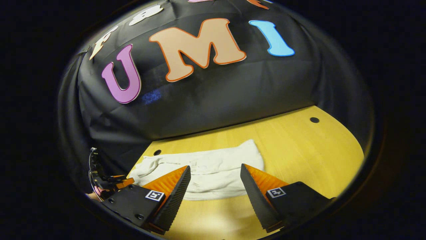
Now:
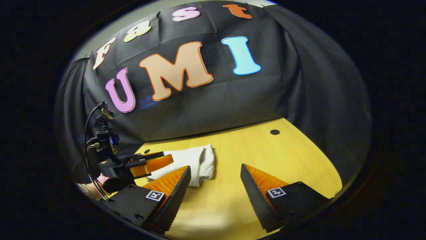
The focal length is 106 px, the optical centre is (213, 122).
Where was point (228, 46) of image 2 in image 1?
[258, 28]
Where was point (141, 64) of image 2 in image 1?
[151, 39]
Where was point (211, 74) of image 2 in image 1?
[244, 51]
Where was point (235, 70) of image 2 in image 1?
[269, 50]
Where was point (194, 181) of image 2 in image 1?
hidden
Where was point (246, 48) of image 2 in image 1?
[275, 32]
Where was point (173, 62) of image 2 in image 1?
[196, 35]
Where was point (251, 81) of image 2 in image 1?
[287, 63]
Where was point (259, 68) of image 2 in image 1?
[292, 51]
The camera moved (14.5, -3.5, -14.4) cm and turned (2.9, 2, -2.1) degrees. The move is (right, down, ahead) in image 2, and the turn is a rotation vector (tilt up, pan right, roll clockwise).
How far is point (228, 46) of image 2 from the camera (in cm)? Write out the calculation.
Same point in image 1: (258, 28)
Lens distortion: too large to triangulate
Estimated depth: about 44.2 cm
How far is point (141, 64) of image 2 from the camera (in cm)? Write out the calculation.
Same point in image 1: (151, 39)
Lens distortion: too large to triangulate
Estimated depth: about 41.3 cm
